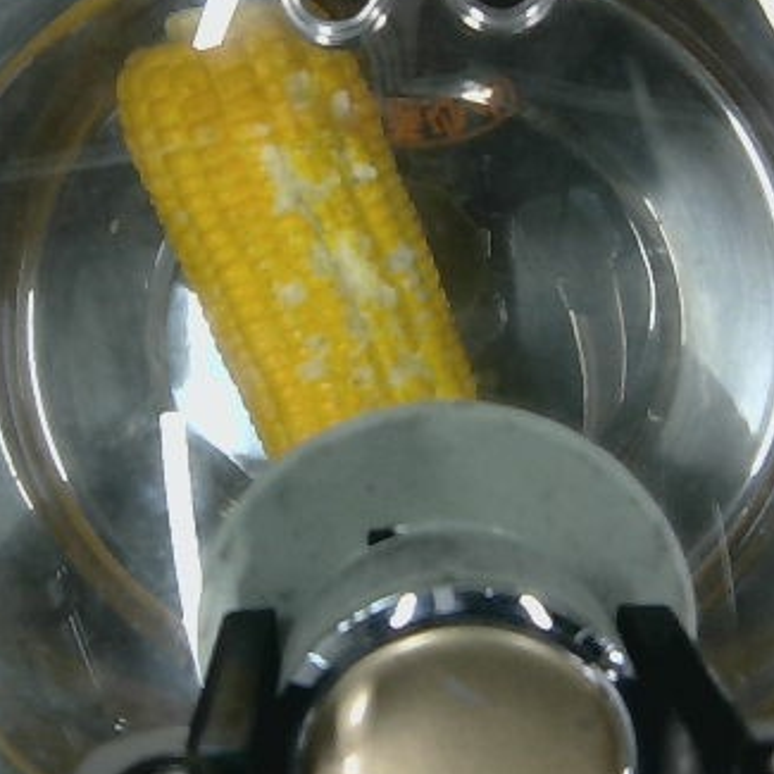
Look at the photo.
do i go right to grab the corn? No
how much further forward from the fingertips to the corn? 6.4 centimeters
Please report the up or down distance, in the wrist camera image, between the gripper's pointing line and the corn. Up: 7.3 centimeters
